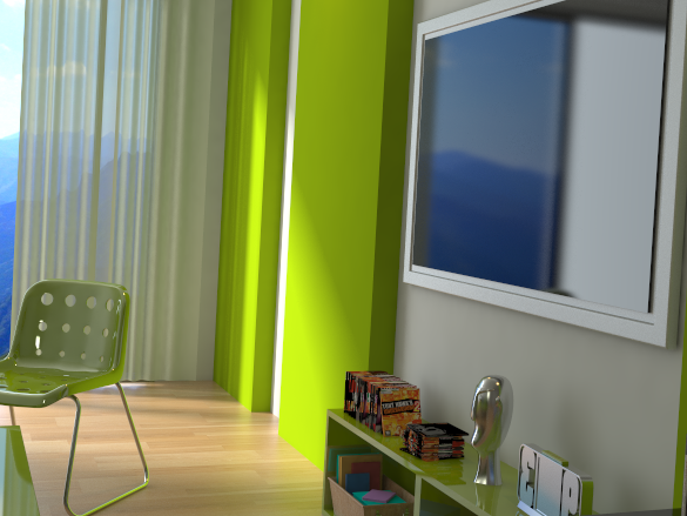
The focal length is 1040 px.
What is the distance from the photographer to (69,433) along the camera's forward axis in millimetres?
4801

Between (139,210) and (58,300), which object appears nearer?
(58,300)

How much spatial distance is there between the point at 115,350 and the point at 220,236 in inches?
91.7

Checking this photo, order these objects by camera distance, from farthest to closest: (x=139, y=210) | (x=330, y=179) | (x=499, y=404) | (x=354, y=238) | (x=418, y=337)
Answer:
1. (x=139, y=210)
2. (x=330, y=179)
3. (x=354, y=238)
4. (x=418, y=337)
5. (x=499, y=404)

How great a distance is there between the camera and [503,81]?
122 inches

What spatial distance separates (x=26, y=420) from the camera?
5016mm

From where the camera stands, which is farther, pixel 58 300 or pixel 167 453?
pixel 167 453

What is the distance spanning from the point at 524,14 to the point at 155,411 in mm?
3130

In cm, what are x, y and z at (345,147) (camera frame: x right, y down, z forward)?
(1, -44, 419)

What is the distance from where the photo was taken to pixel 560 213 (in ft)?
9.11

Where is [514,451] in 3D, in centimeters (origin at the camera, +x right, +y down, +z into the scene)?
(50, 57, 304)

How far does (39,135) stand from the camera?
5.70 m

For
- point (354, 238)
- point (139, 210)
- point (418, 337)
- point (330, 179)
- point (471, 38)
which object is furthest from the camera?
point (139, 210)

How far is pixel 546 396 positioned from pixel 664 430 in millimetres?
524

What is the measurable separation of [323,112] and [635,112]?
7.11 ft

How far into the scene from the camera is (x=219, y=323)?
20.2 ft

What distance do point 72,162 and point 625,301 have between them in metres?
3.96

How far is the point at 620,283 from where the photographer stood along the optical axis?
2.51 meters

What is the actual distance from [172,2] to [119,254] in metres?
1.44

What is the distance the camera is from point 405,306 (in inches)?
151

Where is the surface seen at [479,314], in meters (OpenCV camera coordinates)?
(0.43, 0.18, 3.27)

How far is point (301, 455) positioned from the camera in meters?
4.58

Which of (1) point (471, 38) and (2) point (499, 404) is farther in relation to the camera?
(1) point (471, 38)
